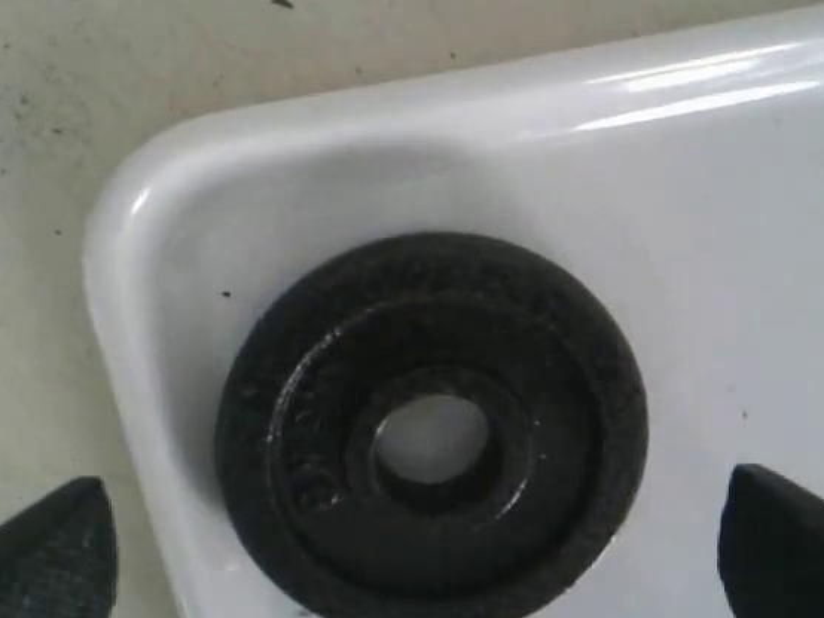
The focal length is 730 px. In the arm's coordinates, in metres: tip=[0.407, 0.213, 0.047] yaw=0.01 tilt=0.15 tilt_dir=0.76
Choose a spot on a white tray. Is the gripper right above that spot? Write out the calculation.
White tray: pixel (710, 171)
Spot straight below the gripper: (397, 418)
Offset right in the image: about 0.069 m
Offset up in the image: about 0.054 m
Image right, in the arm's axes = (cos(yaw), sin(yaw)) = (cos(0.01), sin(0.01)) = (1.000, 0.010)
Image up, in the arm's axes = (-sin(yaw), cos(yaw)) = (-0.010, 1.000)
Move = offset right * image right + offset up * image up = 0.069 * (1.000, 0.010) + 0.054 * (-0.010, 1.000) = (0.068, 0.055) m
Target = tip + move = (0.407, 0.213) + (0.068, 0.055) = (0.475, 0.268) m
Distance to move = sqrt(0.068^2 + 0.055^2) = 0.087 m
Lined up (within 0.02 m)? 0.087 >= 0.02, so no
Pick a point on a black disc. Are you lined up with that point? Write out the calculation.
Black disc: pixel (408, 318)
Spot straight below the gripper: (397, 418)
Offset right in the image: about 0.001 m
Offset up in the image: about 0.025 m
Image right, in the arm's axes = (cos(yaw), sin(yaw)) = (cos(0.01), sin(0.01)) = (1.000, 0.010)
Image up, in the arm's axes = (-sin(yaw), cos(yaw)) = (-0.010, 1.000)
Move = offset right * image right + offset up * image up = 0.001 * (1.000, 0.010) + 0.025 * (-0.010, 1.000) = (0.001, 0.025) m
Target = tip + move = (0.407, 0.213) + (0.001, 0.025) = (0.408, 0.238) m
Distance to move = sqrt(0.001^2 + 0.025^2) = 0.025 m
Lined up (within 0.02 m)? 0.025 >= 0.02, so no
